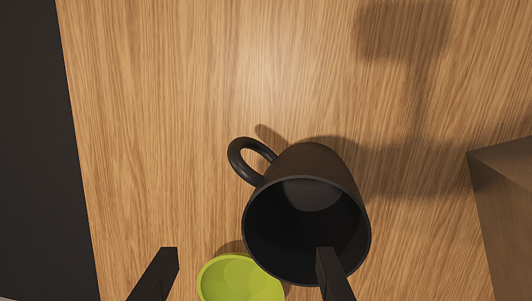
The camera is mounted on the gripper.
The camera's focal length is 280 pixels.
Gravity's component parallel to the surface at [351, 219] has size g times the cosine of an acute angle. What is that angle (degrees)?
3°
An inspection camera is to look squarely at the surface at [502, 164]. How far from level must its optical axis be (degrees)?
0°
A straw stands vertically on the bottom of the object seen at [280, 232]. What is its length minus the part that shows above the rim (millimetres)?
91 millimeters
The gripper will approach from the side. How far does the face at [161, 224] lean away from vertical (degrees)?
90°
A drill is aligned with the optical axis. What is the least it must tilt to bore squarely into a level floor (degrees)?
20°
